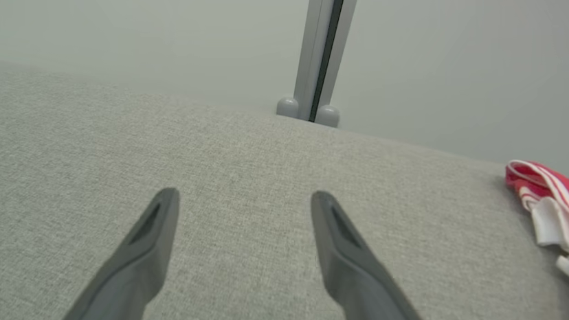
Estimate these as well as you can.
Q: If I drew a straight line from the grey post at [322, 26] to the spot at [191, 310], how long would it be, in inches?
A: Close to 19.1 inches.
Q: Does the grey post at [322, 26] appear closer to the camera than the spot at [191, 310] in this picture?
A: no
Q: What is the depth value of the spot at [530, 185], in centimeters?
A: I'd estimate 24.5 centimeters.
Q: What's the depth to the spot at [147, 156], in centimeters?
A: Close to 23.1 centimeters.
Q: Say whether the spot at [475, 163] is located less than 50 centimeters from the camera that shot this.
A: yes
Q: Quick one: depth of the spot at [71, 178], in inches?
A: The spot at [71, 178] sits about 7.8 inches away.
